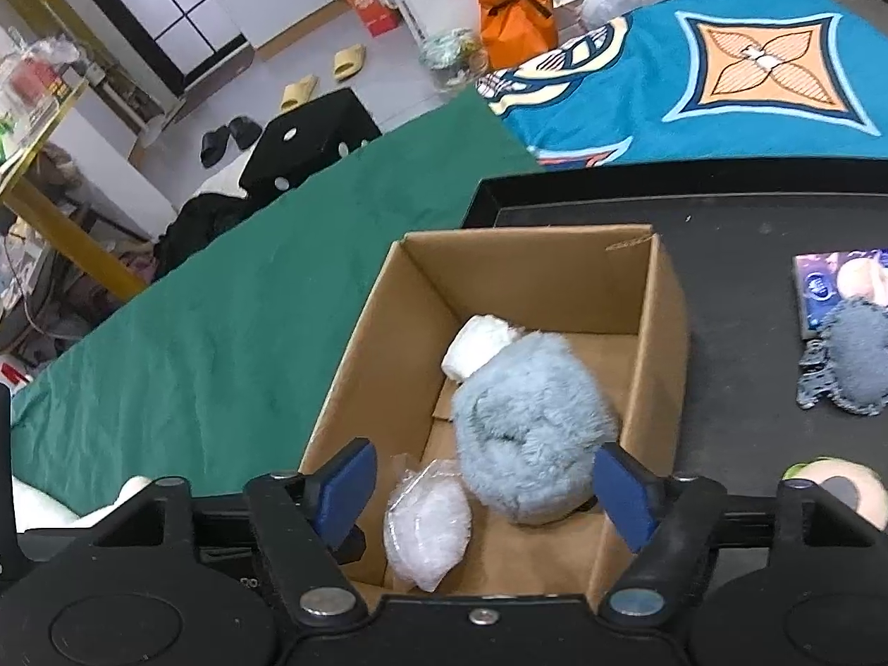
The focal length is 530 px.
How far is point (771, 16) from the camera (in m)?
0.416
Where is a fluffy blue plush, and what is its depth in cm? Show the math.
Location: (530, 416)
Endpoints: (481, 367), (582, 503)
Size in pixels = sqrt((582 - 481)^2 + (503 - 367)^2) = 169 px
True size ≈ 8.3 cm
Distance from the camera = focal length * true size / size in pixels = 530 * 8.3 / 169 = 26.0 cm
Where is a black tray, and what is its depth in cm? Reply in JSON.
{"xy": [741, 305], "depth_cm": 29.9}
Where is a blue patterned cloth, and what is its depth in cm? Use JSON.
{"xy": [757, 66], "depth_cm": 39.3}
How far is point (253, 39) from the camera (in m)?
2.154
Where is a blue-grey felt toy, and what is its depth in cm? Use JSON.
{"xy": [858, 371], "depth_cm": 22.6}
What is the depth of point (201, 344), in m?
0.507
